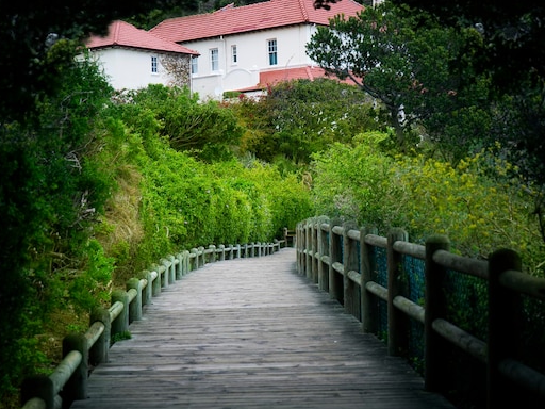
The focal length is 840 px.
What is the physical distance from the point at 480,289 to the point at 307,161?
140 ft

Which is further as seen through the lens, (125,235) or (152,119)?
(152,119)

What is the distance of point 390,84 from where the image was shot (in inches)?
1167

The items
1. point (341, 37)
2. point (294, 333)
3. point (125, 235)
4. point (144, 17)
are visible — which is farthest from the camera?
point (341, 37)

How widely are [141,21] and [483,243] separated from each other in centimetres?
671

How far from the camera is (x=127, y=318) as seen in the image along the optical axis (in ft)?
31.5

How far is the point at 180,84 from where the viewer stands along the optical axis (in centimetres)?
5932

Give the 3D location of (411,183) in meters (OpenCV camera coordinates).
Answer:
(2.26, -0.34, 13.68)

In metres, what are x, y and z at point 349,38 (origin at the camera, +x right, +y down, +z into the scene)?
(2.90, -6.23, 31.57)

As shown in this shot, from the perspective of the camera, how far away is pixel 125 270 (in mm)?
12865

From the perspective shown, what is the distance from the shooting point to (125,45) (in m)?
53.9

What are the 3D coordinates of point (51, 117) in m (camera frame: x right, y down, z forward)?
(-2.12, -0.83, 7.96)

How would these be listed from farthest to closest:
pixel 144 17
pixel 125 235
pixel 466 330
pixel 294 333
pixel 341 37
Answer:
pixel 341 37
pixel 125 235
pixel 294 333
pixel 466 330
pixel 144 17

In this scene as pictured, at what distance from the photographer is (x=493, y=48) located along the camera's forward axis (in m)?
5.22

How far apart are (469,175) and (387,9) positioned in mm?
19061

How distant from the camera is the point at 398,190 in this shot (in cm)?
1393

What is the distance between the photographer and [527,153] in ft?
18.4

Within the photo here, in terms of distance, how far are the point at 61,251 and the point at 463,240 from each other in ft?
16.5

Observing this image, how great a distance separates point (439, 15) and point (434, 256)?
189 centimetres

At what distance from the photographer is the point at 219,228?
84.7 feet

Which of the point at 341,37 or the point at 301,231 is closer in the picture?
the point at 301,231

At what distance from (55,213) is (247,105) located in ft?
136

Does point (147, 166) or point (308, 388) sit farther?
point (147, 166)
